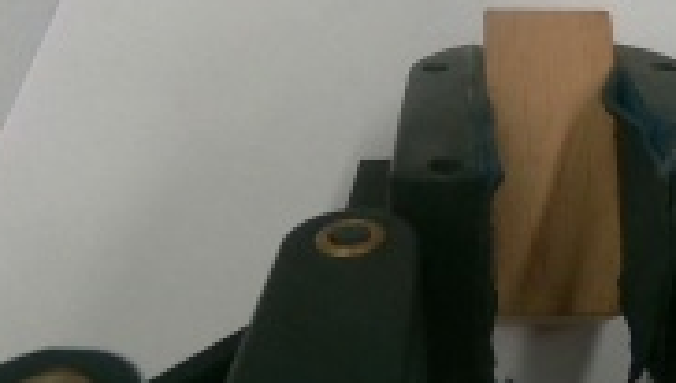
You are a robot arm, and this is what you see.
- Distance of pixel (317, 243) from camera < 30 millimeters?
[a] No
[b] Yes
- [a]
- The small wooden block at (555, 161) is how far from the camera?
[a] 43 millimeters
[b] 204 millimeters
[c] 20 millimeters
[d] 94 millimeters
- [d]
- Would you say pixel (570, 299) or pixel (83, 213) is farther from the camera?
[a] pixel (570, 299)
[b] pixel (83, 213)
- [b]
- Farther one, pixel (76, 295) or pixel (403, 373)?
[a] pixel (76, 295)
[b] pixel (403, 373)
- [a]
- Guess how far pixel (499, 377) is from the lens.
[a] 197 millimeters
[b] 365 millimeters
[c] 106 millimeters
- [c]
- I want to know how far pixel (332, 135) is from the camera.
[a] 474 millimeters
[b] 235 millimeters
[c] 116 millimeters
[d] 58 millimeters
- [c]
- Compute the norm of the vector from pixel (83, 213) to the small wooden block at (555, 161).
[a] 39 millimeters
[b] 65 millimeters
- [b]
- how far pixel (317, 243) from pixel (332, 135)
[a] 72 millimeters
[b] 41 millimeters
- [b]
